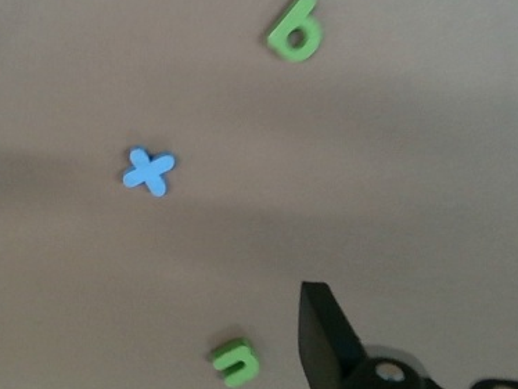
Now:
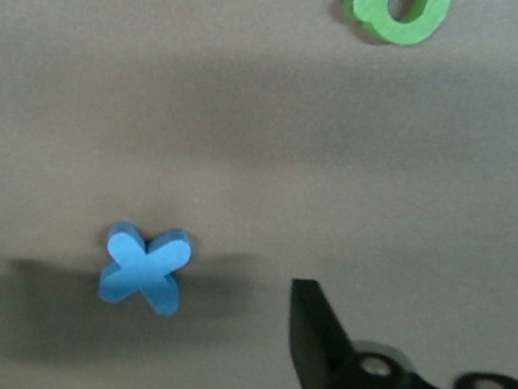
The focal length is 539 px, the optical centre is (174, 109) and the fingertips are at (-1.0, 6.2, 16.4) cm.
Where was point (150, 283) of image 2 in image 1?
[151, 178]
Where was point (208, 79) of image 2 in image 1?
[190, 71]
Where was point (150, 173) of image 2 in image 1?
[155, 119]
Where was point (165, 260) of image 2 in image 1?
[160, 166]
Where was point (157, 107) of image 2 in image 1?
[161, 84]
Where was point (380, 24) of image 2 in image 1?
[282, 49]
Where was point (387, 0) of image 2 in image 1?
[287, 36]
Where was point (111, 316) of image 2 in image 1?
[127, 193]
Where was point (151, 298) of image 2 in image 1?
[151, 186]
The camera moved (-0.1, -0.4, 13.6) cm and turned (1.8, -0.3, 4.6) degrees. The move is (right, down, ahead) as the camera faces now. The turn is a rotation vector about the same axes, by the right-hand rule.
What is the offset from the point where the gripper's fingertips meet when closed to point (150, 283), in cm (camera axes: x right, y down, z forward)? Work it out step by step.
Match in image 1: (151, 178)
Lens distortion: small
Corrected for the turn = (151, 178) rotated by (-1.8, 0.3, -4.6) degrees = (160, 197)
Parallax in y = 197 - 283 = -86 px
Pixels from centre = 197 - 109 = 88 px
Depth = (focal length · move down - pixels from centre · move ahead) / parallax = (539 · (-0.4) - 88 · 13.6) / (-86) = (-215.6 - 1196.8) / (-86) = -1412.4 / (-86) = 16.4 cm
Right of the camera = (x - centre x) · depth / focal length = (150 - 174) · 16.4 / 539 = -0.7 cm
Down from the camera = (y - centre y) · depth / focal length = (283 - 109) · 16.4 / 539 = 5.3 cm
From the fingertips = (right, down, depth) - fingertips = (-0.7, 5.3, 16.4) - (-1.0, 6.2, 16.4) = (0.3, -0.9, 0.0) cm
Between the fingers? yes
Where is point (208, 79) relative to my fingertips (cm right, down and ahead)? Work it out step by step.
Match in image 1: (190, 71)
Lens distortion: small
Corrected for the turn = (190, 71) rotated by (-1.8, 0.3, -4.6) degrees = (190, 87)
Parallax in x = 190 - 208 = -18 px
Pixels from centre = 190 - 174 = 16 px
Depth = (focal length · move right - pixels from centre · move ahead) / parallax = (539 · (-0.1) - 16 · 13.6) / (-18) = (-53.9 - 217.6) / (-18) = -271.5 / (-18) = 15.1 cm
Right of the camera = (x - centre x) · depth / focal length = (208 - 174) · 15.1 / 539 = 1.0 cm
Down from the camera = (y - centre y) · depth / focal length = (79 - 109) · 15.1 / 539 = -0.8 cm
From the fingertips = (right, down, depth) - fingertips = (1.0, -0.8, 15.1) - (-1.0, 6.2, 16.4) = (2.0, -7.0, -1.3) cm
Between the fingers? no
